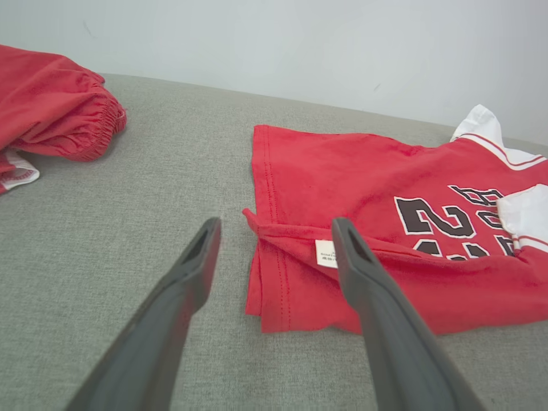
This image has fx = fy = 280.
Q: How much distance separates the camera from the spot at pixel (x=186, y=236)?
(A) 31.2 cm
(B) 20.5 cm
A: (B) 20.5 cm
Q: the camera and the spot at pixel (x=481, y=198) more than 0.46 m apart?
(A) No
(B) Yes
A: (A) No
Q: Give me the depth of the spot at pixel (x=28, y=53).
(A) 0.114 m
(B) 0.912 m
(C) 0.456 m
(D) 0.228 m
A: (D) 0.228 m
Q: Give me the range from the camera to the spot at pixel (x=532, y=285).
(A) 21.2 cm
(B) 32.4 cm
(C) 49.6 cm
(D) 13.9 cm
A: (A) 21.2 cm
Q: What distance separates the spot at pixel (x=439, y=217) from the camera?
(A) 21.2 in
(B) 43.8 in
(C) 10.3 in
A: (C) 10.3 in
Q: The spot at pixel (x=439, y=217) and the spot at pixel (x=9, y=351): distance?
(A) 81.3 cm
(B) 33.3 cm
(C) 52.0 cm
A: (B) 33.3 cm
